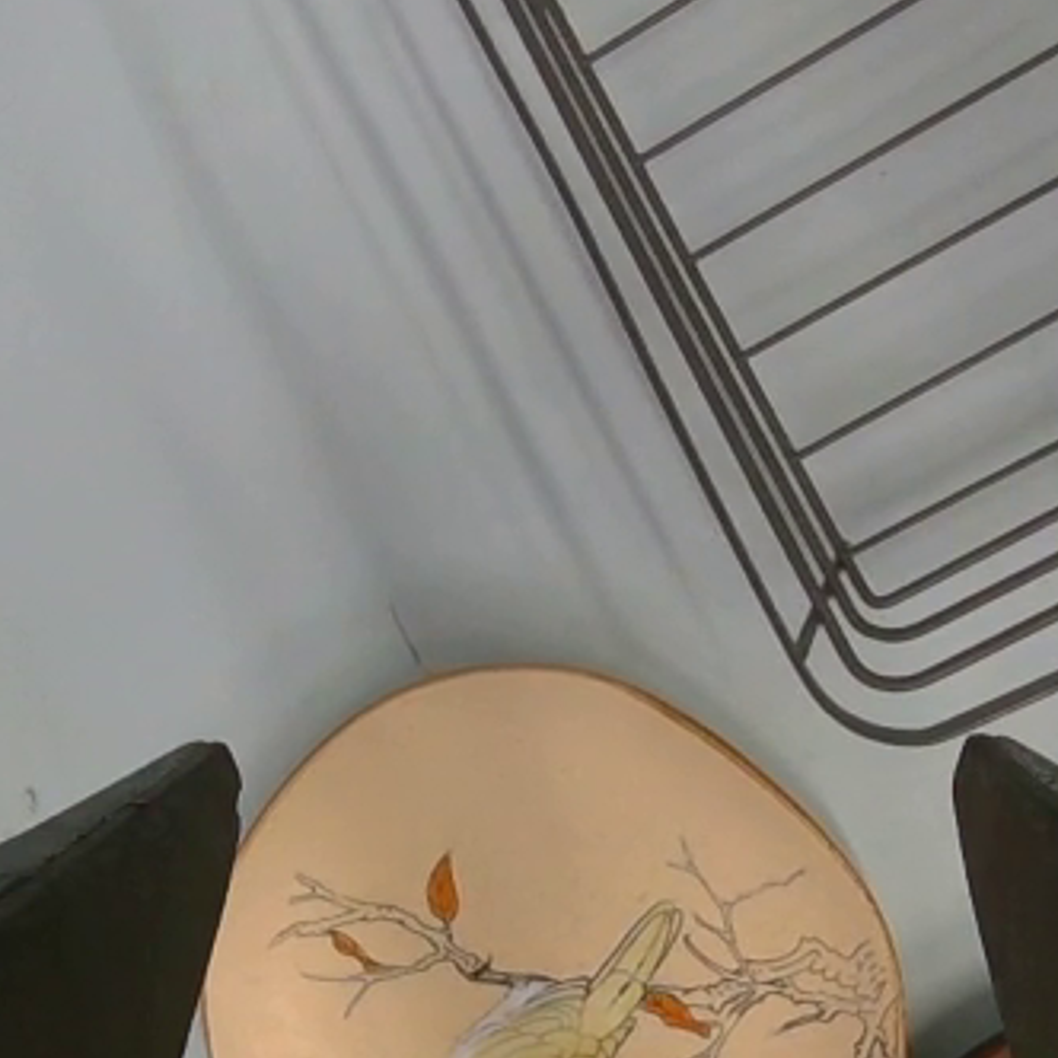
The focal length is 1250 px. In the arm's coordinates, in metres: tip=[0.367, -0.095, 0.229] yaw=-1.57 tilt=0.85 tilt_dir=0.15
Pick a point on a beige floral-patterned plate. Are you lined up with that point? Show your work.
Beige floral-patterned plate: at (556, 992)
Spot straight below the gripper: (726, 648)
Error right in the picture ≈ -0.051 m
Error up in the picture ≈ -0.104 m
Picture right, in the arm's axes = (cos(yaw), sin(yaw)) = (cos(-1.57), sin(-1.57)) = (0.001, -1.000)
Picture up, in the arm's axes = (-sin(yaw), cos(yaw)) = (1.000, 0.001)
Move = error right × picture right + error up × picture up = -0.051 × (0.001, -1.000) + (-0.104) × (1.000, 0.001) = (-0.104, 0.051) m
Target = tip + move = (0.367, -0.095) + (-0.104, 0.051) = (0.263, -0.044) m
Distance to move = √((-0.104)² + 0.051²) = 0.116 m
Lined up (within 0.02 m)? 0.116 ≥ 0.02, so no
